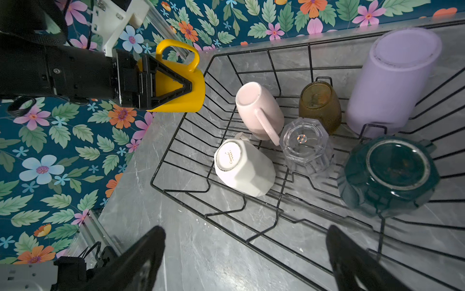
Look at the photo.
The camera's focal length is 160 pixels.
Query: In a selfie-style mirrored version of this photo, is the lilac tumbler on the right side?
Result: no
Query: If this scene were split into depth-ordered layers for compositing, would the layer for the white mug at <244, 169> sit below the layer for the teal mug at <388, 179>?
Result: yes
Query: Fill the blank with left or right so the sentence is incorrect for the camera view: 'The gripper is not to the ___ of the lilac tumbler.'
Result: left
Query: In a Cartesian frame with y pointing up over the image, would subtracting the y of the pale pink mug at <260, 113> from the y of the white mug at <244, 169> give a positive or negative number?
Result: negative
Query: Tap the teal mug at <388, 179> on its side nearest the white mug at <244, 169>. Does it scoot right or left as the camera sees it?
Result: right
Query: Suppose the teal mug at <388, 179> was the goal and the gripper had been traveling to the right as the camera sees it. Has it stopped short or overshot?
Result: stopped short
